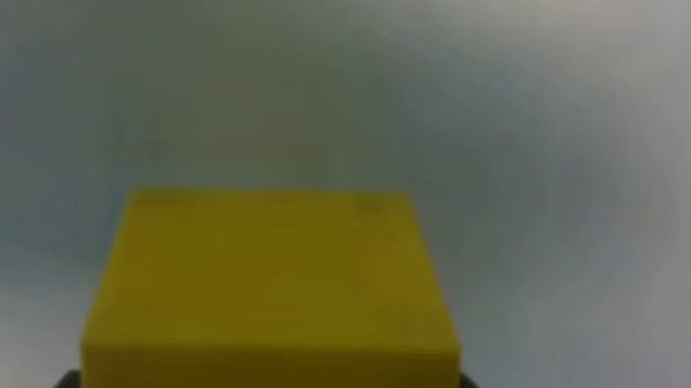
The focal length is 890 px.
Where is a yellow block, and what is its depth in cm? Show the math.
Position in the image: (273, 352)
Edge pixels: (82, 363), (458, 363)
Size in the image = 458 - 82 = 376 px
True size ≈ 4.1 cm
Distance = focal length × true size / size in the image = 890 × 4.1 / 376 = 9.7 cm
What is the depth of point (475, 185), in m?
0.154
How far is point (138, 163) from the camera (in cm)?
15.6
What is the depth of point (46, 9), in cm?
14.4
